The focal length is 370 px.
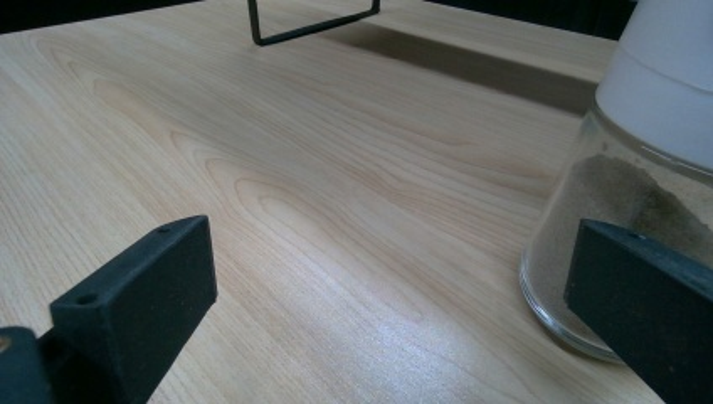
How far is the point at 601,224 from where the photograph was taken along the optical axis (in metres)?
0.091

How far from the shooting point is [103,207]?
10.49 inches

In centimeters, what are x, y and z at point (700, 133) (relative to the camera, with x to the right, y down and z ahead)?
(10.7, -2.1, 11.2)

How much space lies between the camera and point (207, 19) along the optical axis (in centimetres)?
63.8

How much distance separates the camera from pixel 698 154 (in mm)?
115

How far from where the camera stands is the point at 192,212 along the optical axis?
26.5 cm

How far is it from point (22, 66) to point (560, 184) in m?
0.610

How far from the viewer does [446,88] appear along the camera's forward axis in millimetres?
445

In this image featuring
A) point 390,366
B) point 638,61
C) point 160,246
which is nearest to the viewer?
point 160,246

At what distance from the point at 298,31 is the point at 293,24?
5.5 centimetres

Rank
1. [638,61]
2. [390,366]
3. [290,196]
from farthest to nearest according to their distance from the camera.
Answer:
[290,196], [390,366], [638,61]

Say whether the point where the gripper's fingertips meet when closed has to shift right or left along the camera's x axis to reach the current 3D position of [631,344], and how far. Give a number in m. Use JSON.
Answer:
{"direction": "right", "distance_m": 0.051}

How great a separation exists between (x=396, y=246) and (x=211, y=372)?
13.0cm

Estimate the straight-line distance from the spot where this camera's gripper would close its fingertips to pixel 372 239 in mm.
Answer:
139

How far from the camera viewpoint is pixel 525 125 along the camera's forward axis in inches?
14.96

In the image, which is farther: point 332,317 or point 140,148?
point 140,148

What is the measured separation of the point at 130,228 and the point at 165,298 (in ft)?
0.710

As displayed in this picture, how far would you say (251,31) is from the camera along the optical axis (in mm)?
541

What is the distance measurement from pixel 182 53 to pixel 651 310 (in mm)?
577

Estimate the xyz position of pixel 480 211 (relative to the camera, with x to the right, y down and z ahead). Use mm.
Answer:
(94, 7, 275)

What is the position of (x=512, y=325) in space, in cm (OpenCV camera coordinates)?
(8.7, 6.9, 20.2)

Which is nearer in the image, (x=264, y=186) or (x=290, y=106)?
(x=264, y=186)

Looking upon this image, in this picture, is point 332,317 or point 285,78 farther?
point 285,78

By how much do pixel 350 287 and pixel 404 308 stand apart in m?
0.034

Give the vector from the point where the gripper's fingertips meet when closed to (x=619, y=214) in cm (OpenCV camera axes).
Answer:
(9.3, -0.2, 2.8)

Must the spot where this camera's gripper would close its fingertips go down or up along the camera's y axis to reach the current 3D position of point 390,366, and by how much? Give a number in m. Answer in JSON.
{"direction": "down", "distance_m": 0.076}

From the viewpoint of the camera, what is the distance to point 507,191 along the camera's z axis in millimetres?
295
